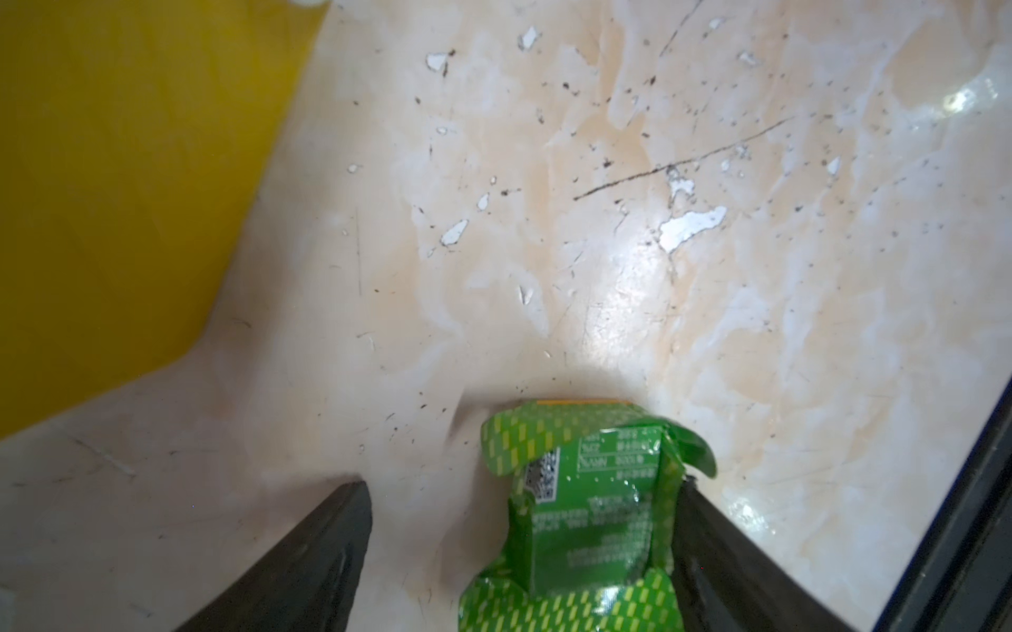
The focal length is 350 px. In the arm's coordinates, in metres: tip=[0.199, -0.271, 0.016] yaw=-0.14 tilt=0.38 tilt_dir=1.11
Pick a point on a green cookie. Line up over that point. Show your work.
Green cookie: pixel (591, 520)
Spot straight below the gripper: (510, 502)
Error right in the picture ≈ 0.019 m
Error up in the picture ≈ 0.000 m
Picture right, in the arm's axes = (cos(yaw), sin(yaw)) = (cos(-0.14), sin(-0.14)) = (0.990, -0.140)
Picture up, in the arm's axes = (-sin(yaw), cos(yaw)) = (0.140, 0.990)
Move = error right × picture right + error up × picture up = 0.019 × (0.990, -0.140) + 0.000 × (0.140, 0.990) = (0.019, -0.003) m
Goal = tip + move = (0.199, -0.271) + (0.019, -0.003) = (0.218, -0.274) m
Length of the move = √(0.019² + (-0.003)²) = 0.019 m
Lined up to begin with (within 0.02 m)? 0.019 < 0.02, so yes
